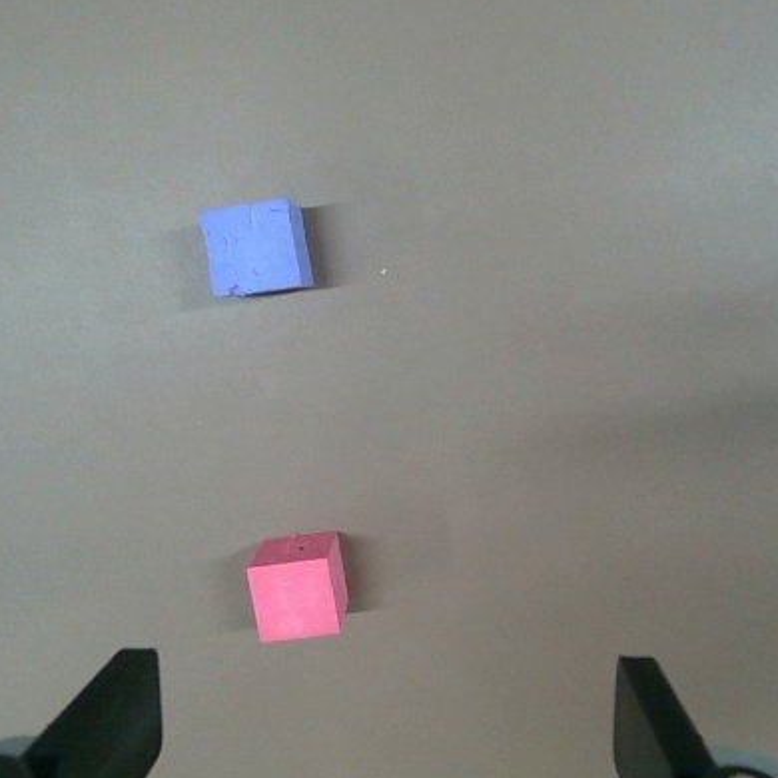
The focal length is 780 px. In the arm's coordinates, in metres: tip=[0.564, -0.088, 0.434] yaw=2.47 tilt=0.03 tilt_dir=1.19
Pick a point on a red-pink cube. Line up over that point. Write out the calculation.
Red-pink cube: pixel (296, 573)
Where the gripper would land: (419, 420)
Offset right in the picture ~ -0.091 m
Offset up in the picture ~ -0.103 m
Picture right, in the arm's axes = (cos(yaw), sin(yaw)) = (cos(2.47), sin(2.47)) = (-0.783, 0.622)
Picture up, in the arm's axes = (-sin(yaw), cos(yaw)) = (-0.622, -0.783)
Move = offset right * picture right + offset up * picture up = -0.091 * (-0.783, 0.622) + (-0.103) * (-0.622, -0.783) = (0.135, 0.024) m
New position = tip + move = (0.564, -0.088) + (0.135, 0.024) = (0.699, -0.064) m
Distance to move = sqrt(0.135**2 + 0.024**2) = 0.137 m
Lined up before the move (within 0.02 m)? 0.137 >= 0.02, so no
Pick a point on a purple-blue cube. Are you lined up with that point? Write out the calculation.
Purple-blue cube: pixel (256, 240)
Where the gripper would land: (419, 420)
Offset right in the picture ~ -0.108 m
Offset up in the picture ~ 0.134 m
Picture right, in the arm's axes = (cos(yaw), sin(yaw)) = (cos(2.47), sin(2.47)) = (-0.783, 0.622)
Picture up, in the arm's axes = (-sin(yaw), cos(yaw)) = (-0.622, -0.783)
Move = offset right * picture right + offset up * picture up = -0.108 * (-0.783, 0.622) + 0.134 * (-0.622, -0.783) = (0.001, -0.172) m
New position = tip + move = (0.564, -0.088) + (0.001, -0.172) = (0.565, -0.260) m
Distance to move = sqrt(0.001**2 + (-0.172)**2) = 0.172 m
Lined up (within 0.02 m)? 0.172 >= 0.02, so no
